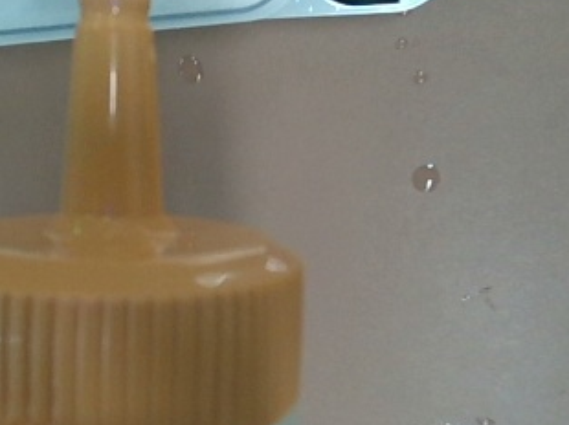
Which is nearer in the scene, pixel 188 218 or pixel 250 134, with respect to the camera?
pixel 250 134

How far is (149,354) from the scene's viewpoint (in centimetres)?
7.3

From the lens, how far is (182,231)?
1.087 feet

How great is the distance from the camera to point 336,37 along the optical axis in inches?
11.68

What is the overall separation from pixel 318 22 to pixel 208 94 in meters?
0.055

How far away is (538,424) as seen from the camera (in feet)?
1.310

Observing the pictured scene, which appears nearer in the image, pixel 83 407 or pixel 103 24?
pixel 83 407

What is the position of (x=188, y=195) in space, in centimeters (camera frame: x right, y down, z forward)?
(-4.6, -0.8, 33.4)

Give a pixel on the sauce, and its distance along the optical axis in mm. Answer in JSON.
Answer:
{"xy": [103, 407], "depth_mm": 70}

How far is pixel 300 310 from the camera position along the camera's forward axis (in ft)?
1.190

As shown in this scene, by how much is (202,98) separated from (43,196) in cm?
9.6

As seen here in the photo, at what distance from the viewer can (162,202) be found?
1.099 feet

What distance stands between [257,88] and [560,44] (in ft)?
0.391

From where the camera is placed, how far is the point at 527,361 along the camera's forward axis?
0.378m

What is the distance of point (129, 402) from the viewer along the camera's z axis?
0.071 metres

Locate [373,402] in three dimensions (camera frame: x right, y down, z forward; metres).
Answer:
(0.048, 0.104, 0.396)

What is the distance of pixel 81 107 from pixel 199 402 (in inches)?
9.09

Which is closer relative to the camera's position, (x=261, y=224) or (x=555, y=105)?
(x=555, y=105)
